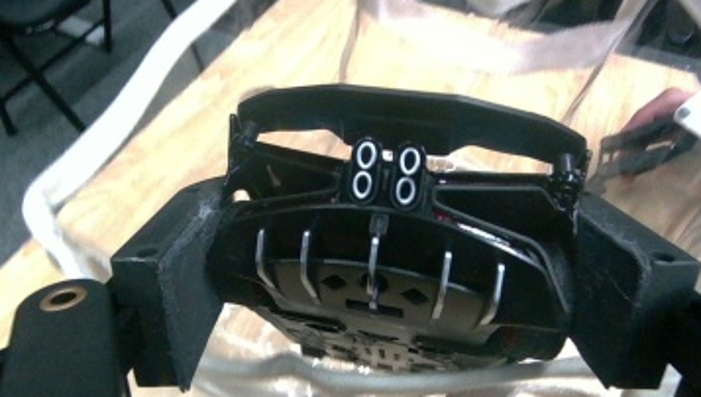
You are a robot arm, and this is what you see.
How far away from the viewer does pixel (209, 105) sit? approximately 436 millimetres
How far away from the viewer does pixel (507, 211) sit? approximately 79 millimetres
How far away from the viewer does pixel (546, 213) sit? approximately 79 millimetres
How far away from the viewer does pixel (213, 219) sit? approximately 85 millimetres
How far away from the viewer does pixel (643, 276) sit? approximately 69 millimetres
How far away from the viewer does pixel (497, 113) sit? approximately 78 millimetres
